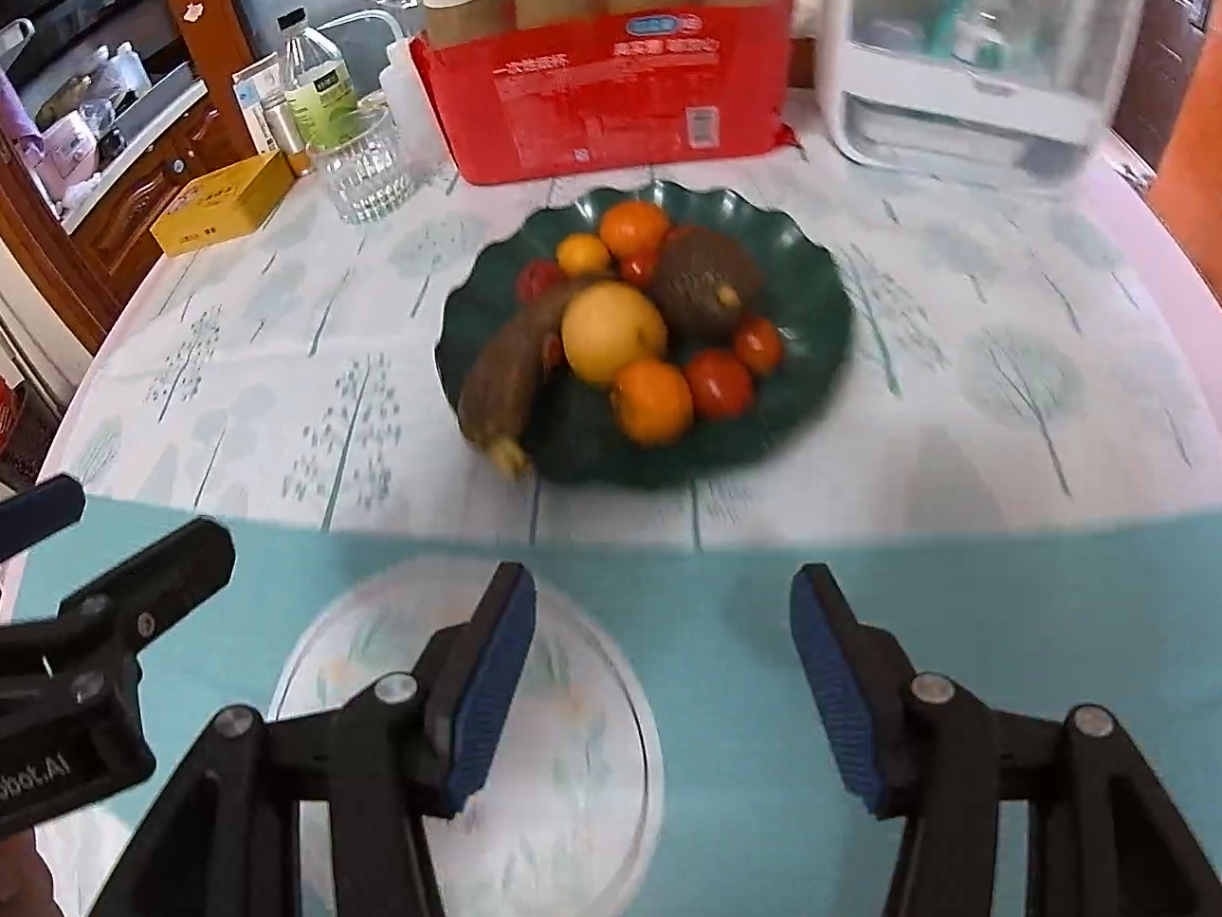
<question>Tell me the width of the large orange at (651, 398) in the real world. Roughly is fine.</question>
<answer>4 cm</answer>
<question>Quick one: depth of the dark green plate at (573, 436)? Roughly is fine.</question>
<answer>30 cm</answer>
